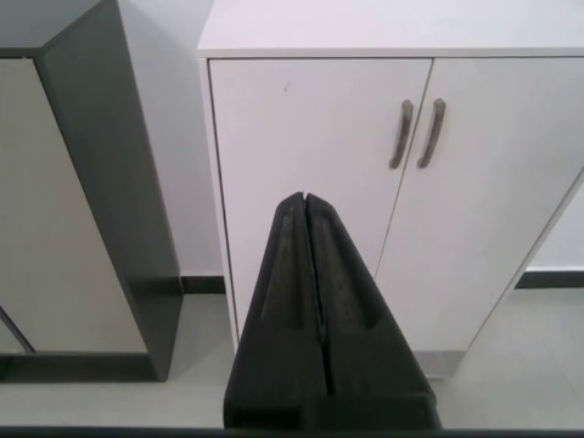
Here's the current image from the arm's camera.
[request] What's the camera depth reading for the spot at column 117, row 130?
[reply] 24.4in
[request] Distance, the spot at column 470, row 284 to the spot at column 522, row 393?
[reply] 17.9in
[request] Next: the spot at column 470, row 284 or the spot at column 582, row 195, which is closer to the camera?
[reply] the spot at column 470, row 284
[request] Taking the spot at column 438, row 141 as the reference, how far behind it is the spot at column 89, row 326 in depth?
[reply] 9.3in
[request] Depth to the spot at column 522, row 393, please.
[reply] 37.5in
[request] What's the as-the-crow-flies distance from the spot at column 438, row 141 to the spot at column 582, row 195?
[reply] 27.3in
[request] Tell me how far into the scene the spot at column 46, row 333 sits, measured from the camera.
[reply] 29.6in
